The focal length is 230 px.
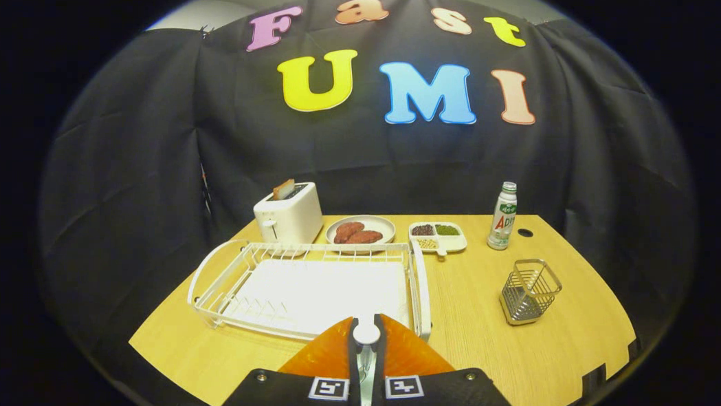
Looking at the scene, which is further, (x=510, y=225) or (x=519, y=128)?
(x=519, y=128)

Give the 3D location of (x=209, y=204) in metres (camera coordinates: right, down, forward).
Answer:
(-0.763, -0.021, 0.956)

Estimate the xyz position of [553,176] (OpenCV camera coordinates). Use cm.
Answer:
(86.4, -17.7, 73.5)

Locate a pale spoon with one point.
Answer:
(367, 334)

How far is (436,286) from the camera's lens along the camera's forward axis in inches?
15.74

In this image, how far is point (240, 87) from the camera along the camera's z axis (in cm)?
78.2

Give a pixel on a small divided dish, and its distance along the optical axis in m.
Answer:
(438, 238), 0.564 m

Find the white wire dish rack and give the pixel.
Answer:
[216,280]

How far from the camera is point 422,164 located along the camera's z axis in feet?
2.679

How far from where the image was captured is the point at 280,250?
542 mm

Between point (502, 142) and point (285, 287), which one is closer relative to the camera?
point (285, 287)

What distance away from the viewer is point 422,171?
0.823 meters

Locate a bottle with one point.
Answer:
(504,217)

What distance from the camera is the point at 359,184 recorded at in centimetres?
86.6

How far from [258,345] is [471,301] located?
39.5cm

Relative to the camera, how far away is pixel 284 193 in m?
0.611

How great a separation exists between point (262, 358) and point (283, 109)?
3.012 feet

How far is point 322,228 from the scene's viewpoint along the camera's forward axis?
28.56 inches

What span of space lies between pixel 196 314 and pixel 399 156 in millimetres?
842

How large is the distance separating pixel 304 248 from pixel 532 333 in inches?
20.34

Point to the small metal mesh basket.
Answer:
(528,291)

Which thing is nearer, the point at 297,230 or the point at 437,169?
the point at 297,230

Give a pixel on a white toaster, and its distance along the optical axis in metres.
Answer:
(288, 215), 0.525 metres
